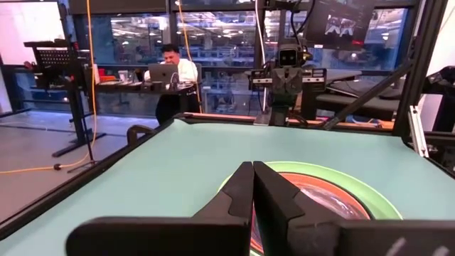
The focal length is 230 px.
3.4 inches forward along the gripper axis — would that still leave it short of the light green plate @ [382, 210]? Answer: Yes
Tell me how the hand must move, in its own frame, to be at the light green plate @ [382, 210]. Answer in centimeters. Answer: Right 21.5 centimeters, down 17.0 centimeters and forward 18.0 centimeters
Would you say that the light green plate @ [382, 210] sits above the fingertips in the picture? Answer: No
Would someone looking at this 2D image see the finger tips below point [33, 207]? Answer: No
